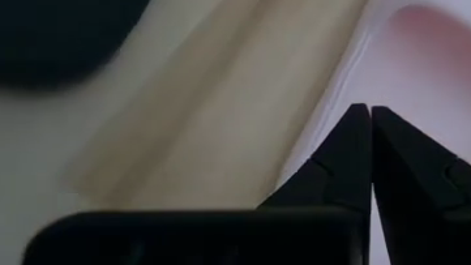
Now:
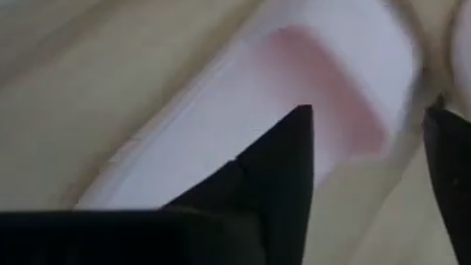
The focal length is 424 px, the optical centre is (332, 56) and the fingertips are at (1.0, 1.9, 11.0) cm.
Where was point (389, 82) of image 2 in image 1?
out of view
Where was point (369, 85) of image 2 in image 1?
out of view
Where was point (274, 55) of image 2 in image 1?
[401, 37]
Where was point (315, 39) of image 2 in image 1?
[437, 10]
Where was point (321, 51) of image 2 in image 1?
[448, 19]
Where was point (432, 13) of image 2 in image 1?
out of view
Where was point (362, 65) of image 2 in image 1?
out of view
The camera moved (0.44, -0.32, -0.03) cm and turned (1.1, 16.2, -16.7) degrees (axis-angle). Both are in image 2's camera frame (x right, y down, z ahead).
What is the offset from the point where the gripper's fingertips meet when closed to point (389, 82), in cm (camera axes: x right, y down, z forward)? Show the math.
In image 1: out of view, so can't triangulate
Depth ≈ 23.9 cm
Right of the camera = (x − centre x) × depth ÷ focal length = (389 − 332) × 23.9 ÷ 424 = 3.2 cm
Down from the camera = (y − centre y) × depth ÷ focal length = (82 − 56) × 23.9 ÷ 424 = 1.5 cm
Offset = (right, down, depth) − fingertips = (3.2, 1.5, 23.9) − (1.0, 1.9, 11.0) = (2.2, -0.4, 12.9) cm
Between the fingers? no
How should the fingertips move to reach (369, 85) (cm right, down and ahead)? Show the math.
In image 1: out of view, so can't triangulate
Depth ≈ 22.3 cm
Right of the camera = (x − centre x) × depth ÷ focal length = (369 − 332) × 22.3 ÷ 424 = 1.9 cm
Down from the camera = (y − centre y) × depth ÷ focal length = (85 − 56) × 22.3 ÷ 424 = 1.5 cm
Offset = (right, down, depth) − fingertips = (1.9, 1.5, 22.3) − (1.0, 1.9, 11.0) = (0.9, -0.4, 11.3) cm
Between the fingers? no
